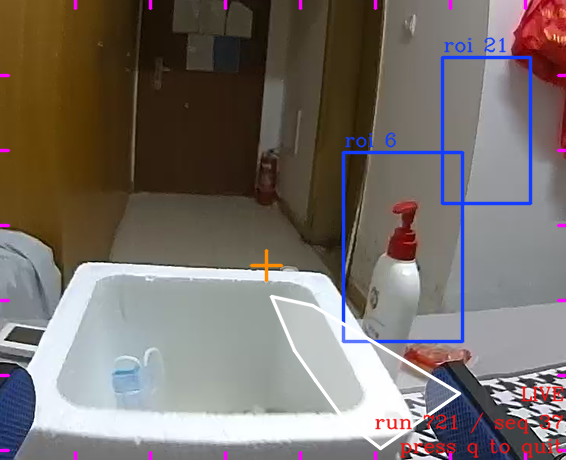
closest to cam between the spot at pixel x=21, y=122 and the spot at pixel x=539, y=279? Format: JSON {"answer": "spot at pixel x=21, y=122"}
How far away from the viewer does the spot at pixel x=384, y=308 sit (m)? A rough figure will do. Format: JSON {"answer_m": 0.4}
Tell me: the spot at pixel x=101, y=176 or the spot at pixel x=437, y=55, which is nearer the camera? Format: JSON {"answer": "spot at pixel x=437, y=55"}
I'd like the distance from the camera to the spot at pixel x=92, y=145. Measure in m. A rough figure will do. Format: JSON {"answer_m": 1.8}
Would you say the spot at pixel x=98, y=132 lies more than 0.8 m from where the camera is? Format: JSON {"answer": true}
